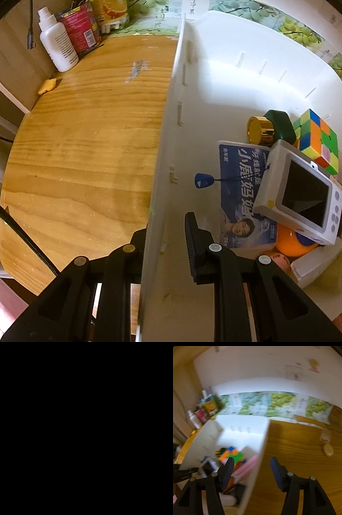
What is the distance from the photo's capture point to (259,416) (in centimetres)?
25.3

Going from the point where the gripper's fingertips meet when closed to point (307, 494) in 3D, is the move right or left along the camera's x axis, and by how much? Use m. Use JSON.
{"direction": "right", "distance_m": 0.055}

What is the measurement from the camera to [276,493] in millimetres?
168

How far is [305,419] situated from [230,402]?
0.453 m

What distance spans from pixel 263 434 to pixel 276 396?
216mm

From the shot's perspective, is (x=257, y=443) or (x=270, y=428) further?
(x=270, y=428)

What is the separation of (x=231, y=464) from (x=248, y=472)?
0.141 meters

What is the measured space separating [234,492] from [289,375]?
1.556 ft

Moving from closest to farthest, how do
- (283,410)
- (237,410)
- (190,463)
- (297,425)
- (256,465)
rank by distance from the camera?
1. (256,465)
2. (190,463)
3. (297,425)
4. (283,410)
5. (237,410)

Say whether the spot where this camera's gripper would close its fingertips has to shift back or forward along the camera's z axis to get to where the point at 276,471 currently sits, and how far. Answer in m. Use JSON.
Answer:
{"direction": "back", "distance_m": 0.041}

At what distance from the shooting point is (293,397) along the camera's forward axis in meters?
0.348

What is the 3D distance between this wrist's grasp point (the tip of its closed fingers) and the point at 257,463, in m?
0.042

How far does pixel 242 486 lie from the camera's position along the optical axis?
17.2cm

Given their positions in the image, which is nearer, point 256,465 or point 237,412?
point 256,465

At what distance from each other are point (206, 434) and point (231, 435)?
111 millimetres

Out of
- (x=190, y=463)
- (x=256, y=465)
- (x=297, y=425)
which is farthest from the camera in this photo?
(x=297, y=425)

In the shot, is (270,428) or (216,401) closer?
(270,428)

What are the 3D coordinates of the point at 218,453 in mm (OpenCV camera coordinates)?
(-133, 77, 239)

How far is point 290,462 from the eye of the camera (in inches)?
8.99

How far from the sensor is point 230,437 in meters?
0.326

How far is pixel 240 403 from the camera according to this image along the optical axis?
46.7cm

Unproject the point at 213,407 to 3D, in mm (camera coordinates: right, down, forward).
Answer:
(-283, -153, 452)

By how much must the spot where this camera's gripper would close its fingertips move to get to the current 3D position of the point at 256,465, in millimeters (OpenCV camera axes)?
(5, 26, 32)

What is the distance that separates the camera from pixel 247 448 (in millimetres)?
284

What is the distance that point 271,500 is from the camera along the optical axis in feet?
0.508

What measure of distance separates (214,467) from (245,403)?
0.389 m

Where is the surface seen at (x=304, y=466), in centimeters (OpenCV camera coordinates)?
(15.6, 11.4, 20.8)
